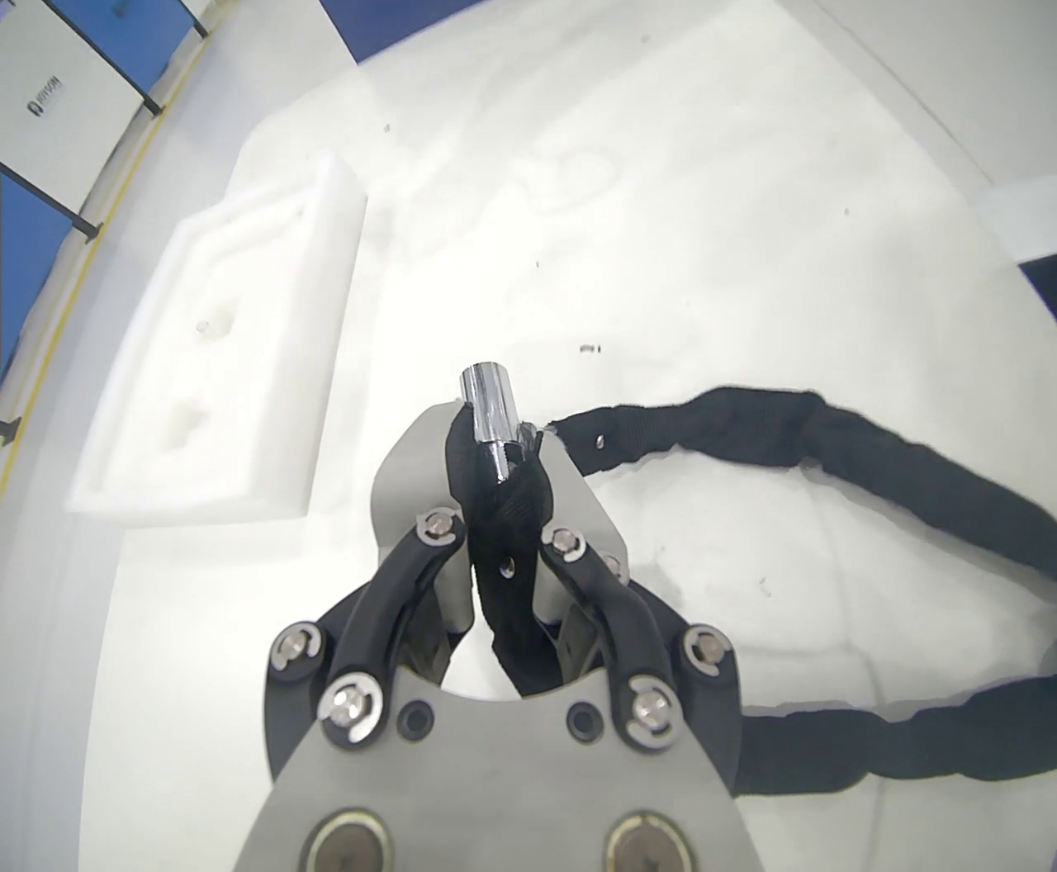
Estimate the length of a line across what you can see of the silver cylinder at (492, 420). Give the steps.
Actual size ≈ 1.4 cm
Opposite edges: (474, 425), (517, 415)
Apparent size = √((517 − 474)² + (425 − 415)²) = 44 px
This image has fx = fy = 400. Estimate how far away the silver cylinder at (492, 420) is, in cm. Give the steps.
Depth = focal length × actual size / apparent size = 400 × 1.4 / 44 = 12.7 cm
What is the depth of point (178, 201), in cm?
202.7
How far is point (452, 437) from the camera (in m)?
0.11
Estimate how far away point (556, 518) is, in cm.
9.4
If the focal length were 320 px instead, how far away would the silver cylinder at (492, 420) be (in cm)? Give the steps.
Depth = focal length × actual size / apparent size = 320 × 1.4 / 44 = 10.2 cm
